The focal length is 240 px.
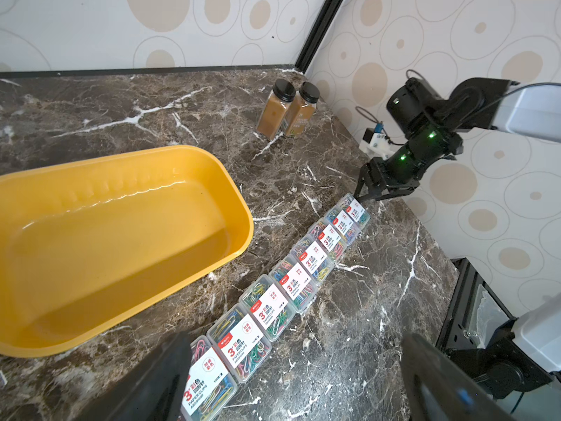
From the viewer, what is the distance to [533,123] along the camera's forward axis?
27.7cm

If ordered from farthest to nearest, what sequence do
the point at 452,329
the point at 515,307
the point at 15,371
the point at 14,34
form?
the point at 515,307 → the point at 452,329 → the point at 14,34 → the point at 15,371

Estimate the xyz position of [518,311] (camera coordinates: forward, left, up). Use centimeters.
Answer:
(58.6, -63.1, -24.9)

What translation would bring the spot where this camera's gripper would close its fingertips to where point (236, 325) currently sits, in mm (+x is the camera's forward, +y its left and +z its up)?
(196, 59, -81)

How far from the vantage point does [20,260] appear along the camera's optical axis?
25.2 cm

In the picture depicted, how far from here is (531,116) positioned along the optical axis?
0.906 ft

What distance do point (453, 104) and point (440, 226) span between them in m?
0.430

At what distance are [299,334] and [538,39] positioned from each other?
65.1 cm

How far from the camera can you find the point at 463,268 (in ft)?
1.974

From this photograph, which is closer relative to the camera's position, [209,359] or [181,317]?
[209,359]

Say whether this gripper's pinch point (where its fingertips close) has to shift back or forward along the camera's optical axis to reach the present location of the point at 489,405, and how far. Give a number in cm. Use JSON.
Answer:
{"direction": "back", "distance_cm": 3.8}

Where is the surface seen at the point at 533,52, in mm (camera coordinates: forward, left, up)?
(418, -481, 281)

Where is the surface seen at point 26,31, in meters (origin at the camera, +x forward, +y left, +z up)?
(0.349, 0.352, 0.233)

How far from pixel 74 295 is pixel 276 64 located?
0.689 meters

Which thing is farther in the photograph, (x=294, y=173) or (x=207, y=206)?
(x=294, y=173)

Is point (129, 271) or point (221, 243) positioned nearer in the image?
point (129, 271)

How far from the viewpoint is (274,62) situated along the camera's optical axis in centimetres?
69.0

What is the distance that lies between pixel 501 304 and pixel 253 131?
0.762m

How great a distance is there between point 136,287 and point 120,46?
0.398m

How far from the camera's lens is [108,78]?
16.03 inches

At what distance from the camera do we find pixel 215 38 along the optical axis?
524 millimetres

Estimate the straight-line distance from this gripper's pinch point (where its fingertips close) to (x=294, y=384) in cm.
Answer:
27.1

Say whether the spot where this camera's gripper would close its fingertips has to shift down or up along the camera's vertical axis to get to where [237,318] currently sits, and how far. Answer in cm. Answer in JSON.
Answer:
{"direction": "down", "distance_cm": 7.5}

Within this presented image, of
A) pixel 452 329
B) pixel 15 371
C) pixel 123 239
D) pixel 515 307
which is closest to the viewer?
pixel 15 371

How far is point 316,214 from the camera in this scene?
18.37 inches

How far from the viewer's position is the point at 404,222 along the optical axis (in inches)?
22.91

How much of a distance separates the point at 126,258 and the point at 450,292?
649mm
